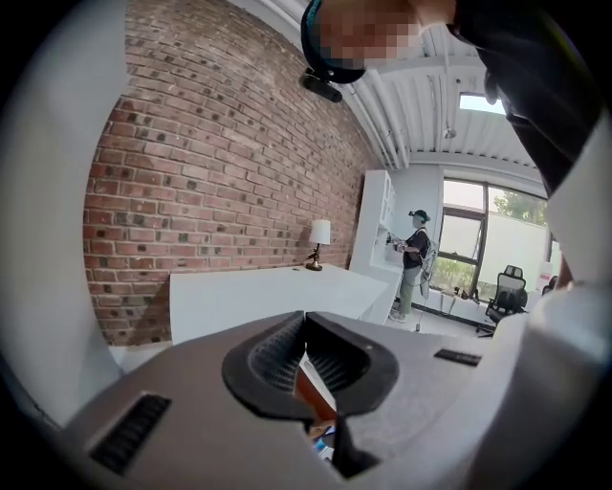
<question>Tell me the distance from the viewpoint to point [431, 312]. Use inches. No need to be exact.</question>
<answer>About 78 in</answer>
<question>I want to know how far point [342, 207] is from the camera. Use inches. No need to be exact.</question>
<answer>About 59 in</answer>
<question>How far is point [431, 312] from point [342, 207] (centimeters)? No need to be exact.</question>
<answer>About 258 cm</answer>
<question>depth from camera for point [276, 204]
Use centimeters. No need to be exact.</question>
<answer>About 87 cm</answer>
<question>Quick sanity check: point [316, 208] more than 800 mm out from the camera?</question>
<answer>Yes</answer>
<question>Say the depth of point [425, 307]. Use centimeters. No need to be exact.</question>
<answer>About 208 cm</answer>
